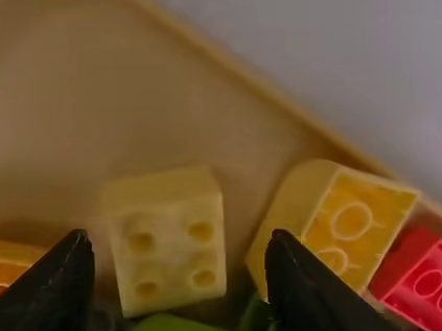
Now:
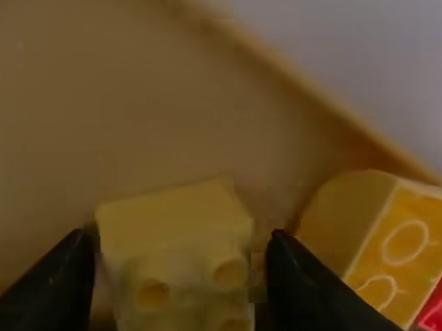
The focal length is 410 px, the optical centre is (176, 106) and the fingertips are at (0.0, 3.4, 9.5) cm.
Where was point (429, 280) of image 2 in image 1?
[376, 255]
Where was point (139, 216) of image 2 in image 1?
[135, 187]
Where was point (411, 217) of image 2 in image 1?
[354, 199]
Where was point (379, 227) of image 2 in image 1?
[324, 204]
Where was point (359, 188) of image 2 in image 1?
[312, 174]
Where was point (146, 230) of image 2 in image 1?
[139, 196]
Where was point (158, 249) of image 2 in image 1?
[146, 209]
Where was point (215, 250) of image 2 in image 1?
[193, 215]
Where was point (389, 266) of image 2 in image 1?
[339, 240]
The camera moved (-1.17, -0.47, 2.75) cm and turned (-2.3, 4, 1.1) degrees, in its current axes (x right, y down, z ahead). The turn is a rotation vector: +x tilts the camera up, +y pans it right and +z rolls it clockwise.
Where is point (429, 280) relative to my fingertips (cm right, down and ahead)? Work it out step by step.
Match in image 1: (376, 255)
Lens distortion: small
Without the rotation = (376, 255) rotated by (2.3, -4, -1.1) degrees = (342, 229)
Shift in x = 342 − 429 = -87 px
Pixels from centre = 342 − 176 = 166 px
Depth = (focal length × move right − pixels from centre × move ahead) / shift = (410 × (-1.17) − 166 × 2.75) / (-87) = (-479.7 − 456.5) / (-87) = -936.2 / (-87) = 10.8 cm
Right of the camera ≈ 6.8 cm
Down from the camera ≈ 4.7 cm
Offset = (right, down, depth) − fingertips = (6.8, 4.7, 10.8) − (0.0, 3.4, 9.5) = (6.8, 1.3, 1.3) cm
Is that point where the fingertips would close? no
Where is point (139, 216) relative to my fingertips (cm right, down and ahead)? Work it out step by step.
Match in image 1: (135, 187)
Lens distortion: small
Without the rotation = (135, 187) rotated by (2.3, -4, -1.1) degrees = (108, 172)
Shift in y = 172 − 216 = -44 px
Pixels from centre = 172 − 106 = 66 px
Depth = (focal length × move down − pixels from centre × move ahead) / shift = (410 × (-0.47) − 66 × 2.75) / (-44) = (-192.7 − 181.5) / (-44) = -374.2 / (-44) = 8.5 cm
Right of the camera = (x − centre x) × depth / focal length = (139 − 176) × 8.5 / 410 = -0.8 cm
Down from the camera = (y − centre y) × depth / focal length = (216 − 106) × 8.5 / 410 = 2.3 cm
Offset = (right, down, depth) − fingertips = (-0.8, 2.3, 8.5) − (0.0, 3.4, 9.5) = (-0.8, -1.1, -1.0) cm
Is that point where the fingertips would close? maybe
